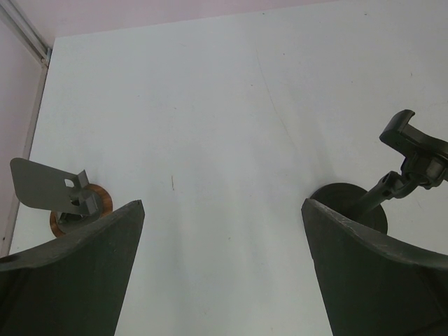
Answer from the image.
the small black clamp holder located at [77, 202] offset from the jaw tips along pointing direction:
0.116 meters
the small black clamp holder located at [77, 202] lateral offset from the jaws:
left: 0.196 meters
